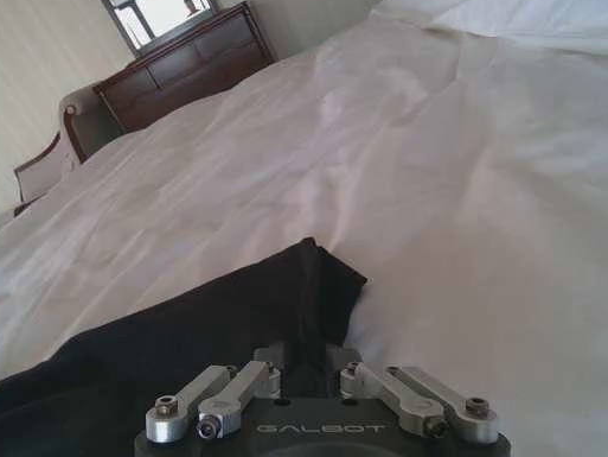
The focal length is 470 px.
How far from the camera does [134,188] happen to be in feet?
2.76

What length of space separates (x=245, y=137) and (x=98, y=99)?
9.005 feet

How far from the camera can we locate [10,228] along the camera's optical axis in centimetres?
105.9

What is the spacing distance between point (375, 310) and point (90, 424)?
19.9 cm

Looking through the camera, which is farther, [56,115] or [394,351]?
[56,115]

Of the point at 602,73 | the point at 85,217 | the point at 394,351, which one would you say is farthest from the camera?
the point at 85,217

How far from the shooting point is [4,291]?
0.71 m

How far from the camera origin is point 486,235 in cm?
29.0

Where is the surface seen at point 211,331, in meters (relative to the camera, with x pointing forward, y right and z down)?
(0.321, -0.065, 0.073)

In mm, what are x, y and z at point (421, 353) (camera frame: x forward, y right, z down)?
(244, 62, 66)

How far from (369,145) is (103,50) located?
3.52 meters

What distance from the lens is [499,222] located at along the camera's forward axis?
29.3 centimetres

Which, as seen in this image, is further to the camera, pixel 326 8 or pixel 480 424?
pixel 326 8

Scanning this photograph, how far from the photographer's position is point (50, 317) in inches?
19.74

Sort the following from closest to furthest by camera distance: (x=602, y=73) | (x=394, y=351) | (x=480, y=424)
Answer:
(x=480, y=424) < (x=394, y=351) < (x=602, y=73)

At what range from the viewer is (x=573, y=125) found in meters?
0.34

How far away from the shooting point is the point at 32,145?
367.6 centimetres

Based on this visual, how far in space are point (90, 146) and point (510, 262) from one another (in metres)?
3.26

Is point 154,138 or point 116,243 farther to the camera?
point 154,138

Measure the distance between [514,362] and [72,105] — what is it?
10.387 feet

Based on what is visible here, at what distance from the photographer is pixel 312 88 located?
0.89m

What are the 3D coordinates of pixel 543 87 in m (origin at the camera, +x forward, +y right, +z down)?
(0.404, 0.201, -0.119)

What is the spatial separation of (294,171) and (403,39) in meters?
0.47
